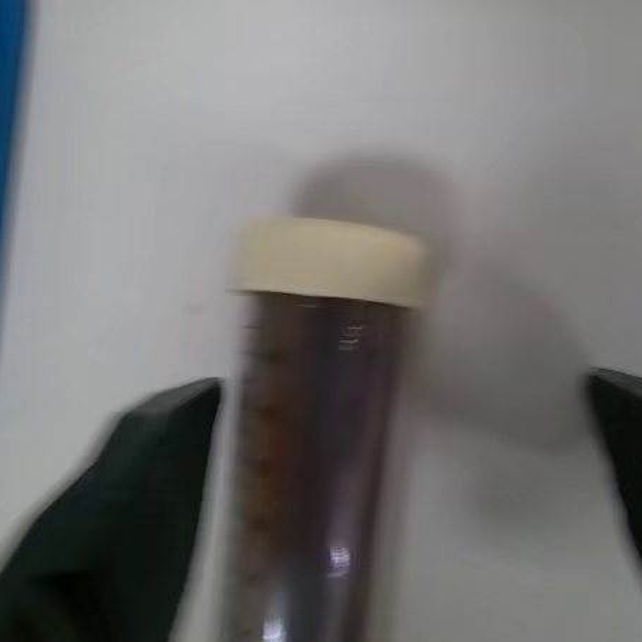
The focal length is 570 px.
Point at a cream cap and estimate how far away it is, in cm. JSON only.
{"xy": [332, 258], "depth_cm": 9.0}
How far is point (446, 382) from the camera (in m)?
0.109
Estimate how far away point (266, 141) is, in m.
0.117
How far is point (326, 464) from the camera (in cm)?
9.5
